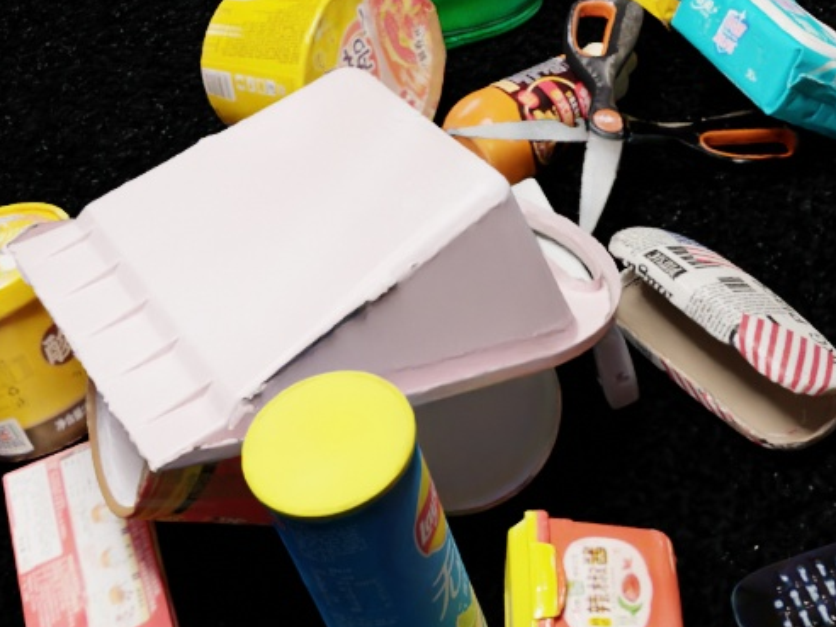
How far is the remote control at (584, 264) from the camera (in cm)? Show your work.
Edge pixels: (534, 179), (633, 403)
Actual span across the view ≈ 14.0 cm
Span in the image = sqrt((633 - 534)^2 + (403 - 179)^2) = 245 px
Focal length ≈ 1560 px
Distance = focal length * actual span / span in the image = 1560 * 14.0 / 245 = 89.1 cm
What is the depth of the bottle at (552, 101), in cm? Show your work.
Edge pixels: (503, 177), (635, 55)
Actual span across the view ≈ 11.5 cm
Span in the image = sqrt((635 - 503)^2 + (177 - 55)^2) = 180 px
Distance = focal length * actual span / span in the image = 1560 * 11.5 / 180 = 99.7 cm
